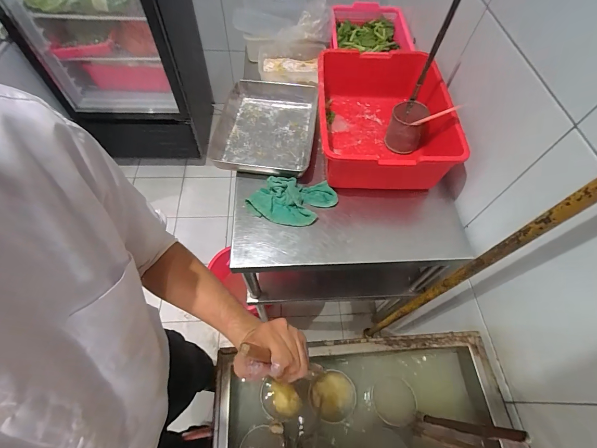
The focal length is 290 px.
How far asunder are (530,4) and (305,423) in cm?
110.5

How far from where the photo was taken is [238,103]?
0.979 meters

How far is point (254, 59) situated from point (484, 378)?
117.7cm

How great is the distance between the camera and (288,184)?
2.511ft

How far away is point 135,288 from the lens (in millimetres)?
342

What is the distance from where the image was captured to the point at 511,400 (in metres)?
0.623

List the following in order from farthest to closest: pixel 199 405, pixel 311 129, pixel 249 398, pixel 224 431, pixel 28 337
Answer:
pixel 199 405 → pixel 311 129 → pixel 249 398 → pixel 224 431 → pixel 28 337

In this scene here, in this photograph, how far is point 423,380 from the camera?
688 millimetres

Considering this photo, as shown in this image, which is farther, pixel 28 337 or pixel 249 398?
pixel 249 398

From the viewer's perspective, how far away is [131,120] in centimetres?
149.9

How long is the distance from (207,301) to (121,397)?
0.147 meters

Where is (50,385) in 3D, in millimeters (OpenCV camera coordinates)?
(-215, 140, 255)

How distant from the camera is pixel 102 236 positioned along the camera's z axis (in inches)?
11.15

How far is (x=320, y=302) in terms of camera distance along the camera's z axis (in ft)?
4.822

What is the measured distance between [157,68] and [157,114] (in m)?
0.231

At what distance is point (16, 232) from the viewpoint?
219 mm

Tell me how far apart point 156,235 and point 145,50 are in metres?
1.223

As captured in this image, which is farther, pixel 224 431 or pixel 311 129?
pixel 311 129

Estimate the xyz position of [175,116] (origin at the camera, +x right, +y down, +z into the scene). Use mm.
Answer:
(-641, -559, 1524)

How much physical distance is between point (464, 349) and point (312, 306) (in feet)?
2.798

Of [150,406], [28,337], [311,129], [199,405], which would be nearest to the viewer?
[28,337]

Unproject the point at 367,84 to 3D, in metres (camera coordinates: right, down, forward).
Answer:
(0.223, -0.448, 0.944)

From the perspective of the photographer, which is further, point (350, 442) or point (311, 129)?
point (311, 129)
